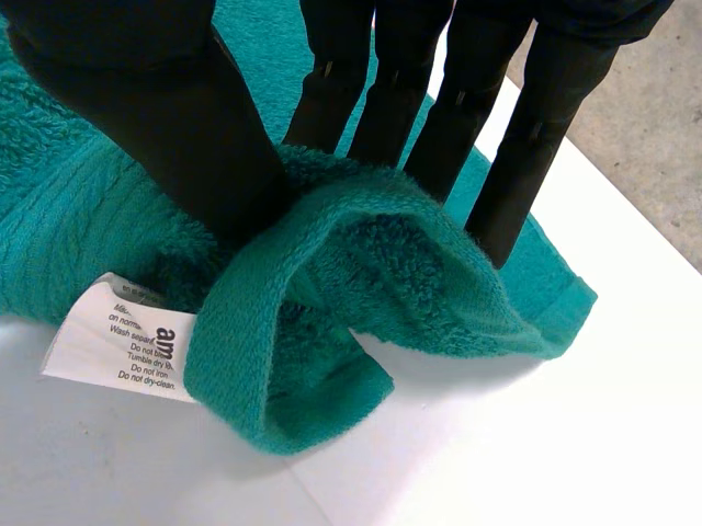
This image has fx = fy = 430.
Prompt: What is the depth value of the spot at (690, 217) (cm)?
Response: Around 49.9 cm

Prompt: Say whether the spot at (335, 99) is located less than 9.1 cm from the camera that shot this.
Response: Nope

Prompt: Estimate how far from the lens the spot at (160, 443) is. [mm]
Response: Around 107 mm

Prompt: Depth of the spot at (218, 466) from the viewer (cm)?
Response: Around 11.1 cm

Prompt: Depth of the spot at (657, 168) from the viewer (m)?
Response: Around 0.500 m

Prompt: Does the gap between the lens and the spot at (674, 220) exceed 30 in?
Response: Nope

